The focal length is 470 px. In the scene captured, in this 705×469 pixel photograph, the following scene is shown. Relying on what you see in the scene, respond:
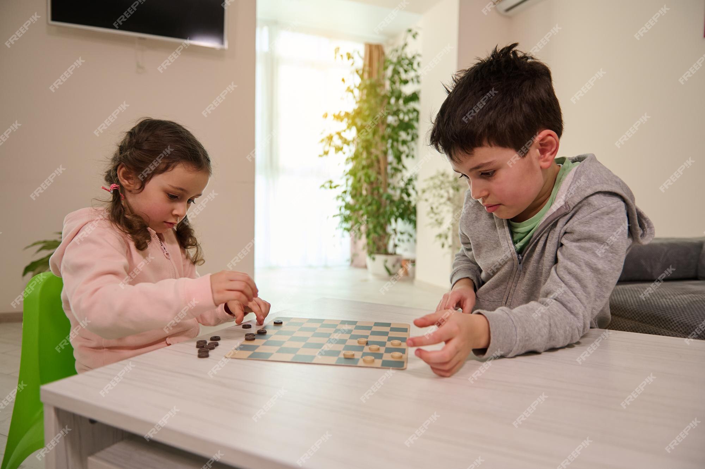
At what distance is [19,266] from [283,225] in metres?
2.97

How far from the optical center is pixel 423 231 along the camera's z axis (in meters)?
4.80

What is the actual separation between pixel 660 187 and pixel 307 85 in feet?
13.1

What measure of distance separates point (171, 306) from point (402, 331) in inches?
17.7

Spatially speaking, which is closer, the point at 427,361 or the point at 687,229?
the point at 427,361

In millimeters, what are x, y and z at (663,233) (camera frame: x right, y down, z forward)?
(1970, -4, 2961)

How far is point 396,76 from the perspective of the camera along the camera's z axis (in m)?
5.33

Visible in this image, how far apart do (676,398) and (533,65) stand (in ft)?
2.43

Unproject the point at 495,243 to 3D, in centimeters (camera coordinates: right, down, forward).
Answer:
(35, 2, 115)

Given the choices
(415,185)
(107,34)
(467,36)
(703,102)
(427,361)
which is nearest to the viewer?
(427,361)

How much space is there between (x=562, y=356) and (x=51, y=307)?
3.29 ft

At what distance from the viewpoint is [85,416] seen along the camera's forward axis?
589 millimetres

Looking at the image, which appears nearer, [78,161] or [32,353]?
[32,353]

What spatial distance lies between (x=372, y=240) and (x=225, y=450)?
4.91 m

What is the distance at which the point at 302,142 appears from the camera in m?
5.71

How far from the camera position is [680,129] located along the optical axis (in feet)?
9.27

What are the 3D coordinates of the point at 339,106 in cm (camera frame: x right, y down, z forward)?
(-16, -160, 585)

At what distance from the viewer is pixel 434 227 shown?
15.0ft

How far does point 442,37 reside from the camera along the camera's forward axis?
14.1ft

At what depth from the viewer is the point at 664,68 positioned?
2.91 metres

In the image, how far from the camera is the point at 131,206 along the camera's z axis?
1120 millimetres

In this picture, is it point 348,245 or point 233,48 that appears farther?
point 348,245

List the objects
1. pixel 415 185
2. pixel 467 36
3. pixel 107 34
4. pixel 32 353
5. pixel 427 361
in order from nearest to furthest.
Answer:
pixel 427 361, pixel 32 353, pixel 107 34, pixel 467 36, pixel 415 185
